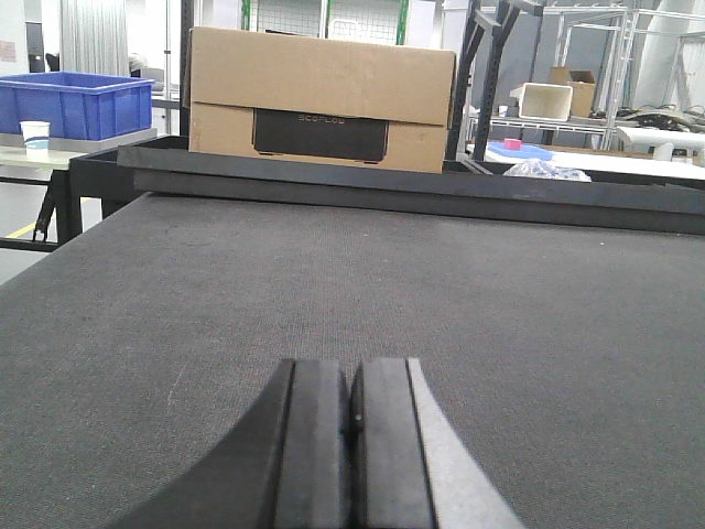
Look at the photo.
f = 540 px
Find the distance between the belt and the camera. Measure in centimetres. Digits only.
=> 65.9
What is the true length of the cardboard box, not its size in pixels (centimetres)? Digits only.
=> 45.6
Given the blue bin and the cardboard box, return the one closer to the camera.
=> cardboard box
